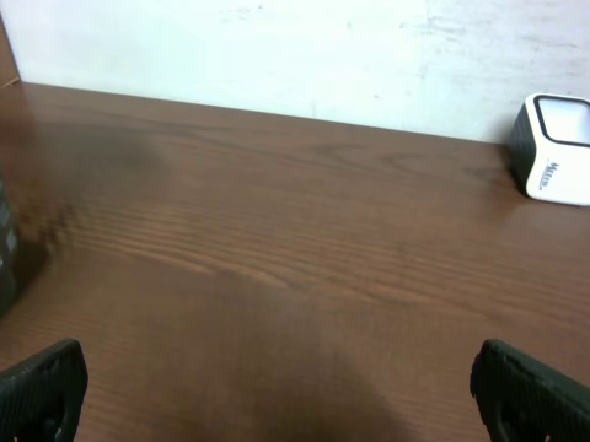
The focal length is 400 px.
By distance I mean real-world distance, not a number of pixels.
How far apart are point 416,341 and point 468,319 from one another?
5.3cm

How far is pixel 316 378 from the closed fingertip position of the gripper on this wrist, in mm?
184

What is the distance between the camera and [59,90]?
2.052 ft

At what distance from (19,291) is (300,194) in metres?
0.27

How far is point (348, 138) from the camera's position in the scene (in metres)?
0.56

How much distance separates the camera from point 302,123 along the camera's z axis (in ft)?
1.93

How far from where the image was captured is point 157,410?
0.24 m

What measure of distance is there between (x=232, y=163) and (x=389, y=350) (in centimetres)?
28.7

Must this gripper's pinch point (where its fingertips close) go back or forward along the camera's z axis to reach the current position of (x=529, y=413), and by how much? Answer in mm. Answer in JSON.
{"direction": "back", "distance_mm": 23}

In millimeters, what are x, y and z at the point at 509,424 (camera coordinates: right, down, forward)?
(42, 40, 80)

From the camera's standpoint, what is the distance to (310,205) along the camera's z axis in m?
0.42

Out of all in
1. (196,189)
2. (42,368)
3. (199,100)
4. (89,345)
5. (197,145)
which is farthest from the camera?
(199,100)

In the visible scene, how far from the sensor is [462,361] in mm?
286

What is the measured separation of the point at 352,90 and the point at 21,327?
0.48m

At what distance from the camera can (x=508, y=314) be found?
32.4 centimetres

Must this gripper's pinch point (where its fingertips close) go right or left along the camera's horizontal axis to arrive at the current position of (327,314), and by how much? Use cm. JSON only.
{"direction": "right", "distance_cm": 3.0}

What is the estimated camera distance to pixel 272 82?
0.58 m

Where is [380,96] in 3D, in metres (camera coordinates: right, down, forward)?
(0.118, -0.174, 0.562)

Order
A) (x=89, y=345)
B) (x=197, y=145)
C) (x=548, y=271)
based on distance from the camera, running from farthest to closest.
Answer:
(x=197, y=145), (x=548, y=271), (x=89, y=345)

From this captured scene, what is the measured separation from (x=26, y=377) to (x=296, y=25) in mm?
542

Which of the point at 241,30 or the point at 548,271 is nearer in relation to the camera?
the point at 548,271

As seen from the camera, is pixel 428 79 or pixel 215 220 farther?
pixel 428 79

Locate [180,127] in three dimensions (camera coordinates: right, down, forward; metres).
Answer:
(-0.160, -0.130, 0.547)

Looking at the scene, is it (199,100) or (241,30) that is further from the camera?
(199,100)

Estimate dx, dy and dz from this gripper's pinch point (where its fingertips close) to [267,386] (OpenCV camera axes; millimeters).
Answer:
(-13, 73, 162)

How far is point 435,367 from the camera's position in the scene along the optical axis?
0.28 m

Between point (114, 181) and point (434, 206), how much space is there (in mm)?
349
